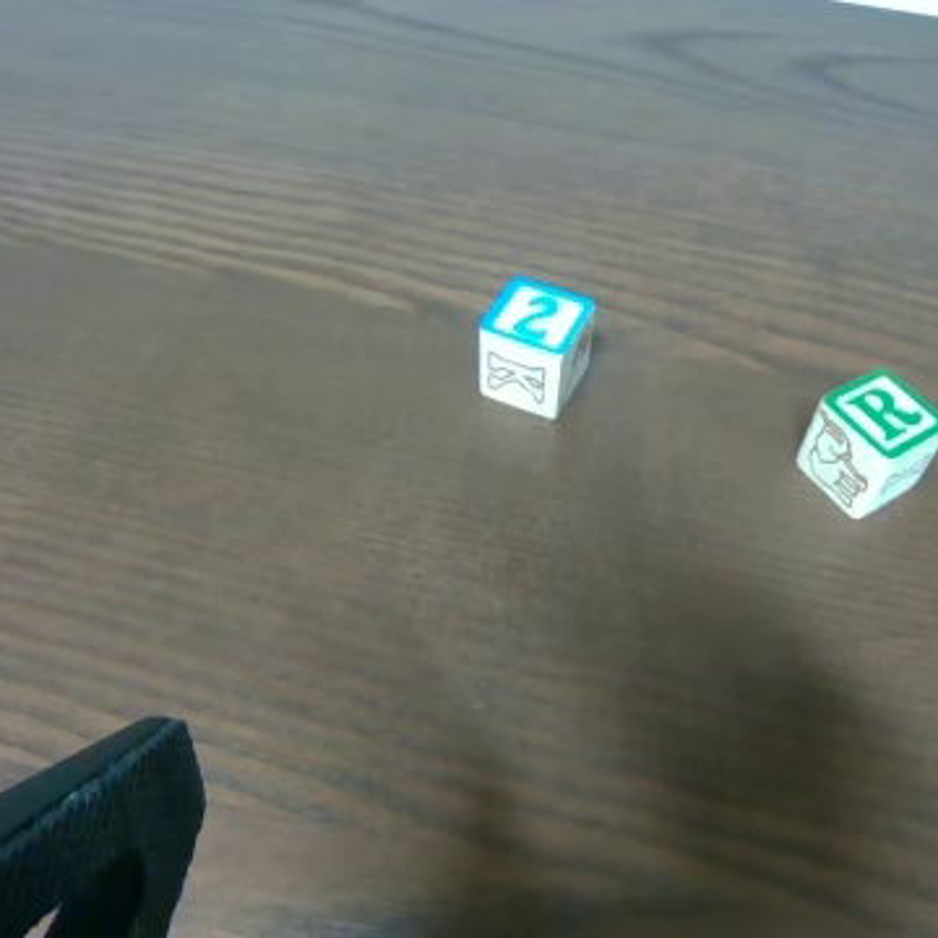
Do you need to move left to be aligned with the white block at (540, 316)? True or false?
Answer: true
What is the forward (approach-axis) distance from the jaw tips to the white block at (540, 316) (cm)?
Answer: 18.9 centimeters
